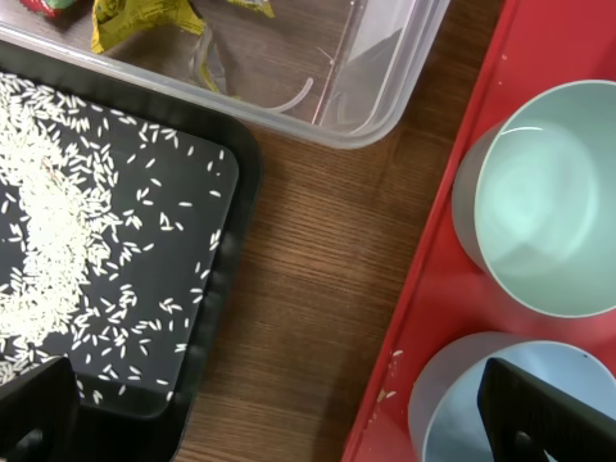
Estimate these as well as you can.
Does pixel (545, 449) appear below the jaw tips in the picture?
yes

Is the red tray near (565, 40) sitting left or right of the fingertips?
right

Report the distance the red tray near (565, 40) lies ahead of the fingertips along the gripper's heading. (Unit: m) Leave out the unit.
0.199

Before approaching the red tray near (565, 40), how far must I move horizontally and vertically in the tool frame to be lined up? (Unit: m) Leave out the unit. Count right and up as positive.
0.168, 0.067

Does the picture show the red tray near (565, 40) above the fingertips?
yes

